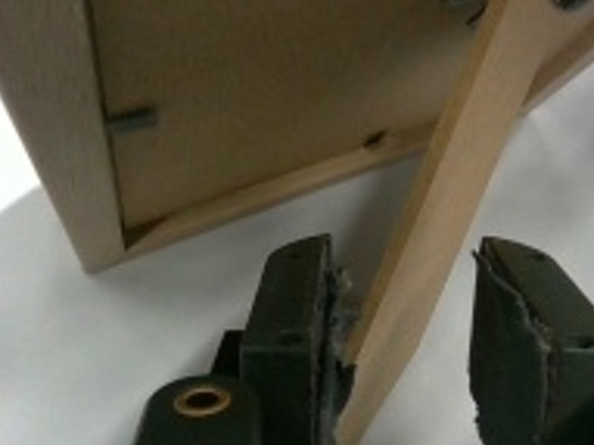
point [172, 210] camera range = 140 mm
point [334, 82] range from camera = 114 mm
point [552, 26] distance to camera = 105 mm
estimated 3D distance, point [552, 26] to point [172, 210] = 79 mm
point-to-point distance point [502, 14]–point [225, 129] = 49 mm
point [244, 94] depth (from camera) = 103 mm
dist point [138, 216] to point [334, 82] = 48 mm
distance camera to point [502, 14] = 81 mm
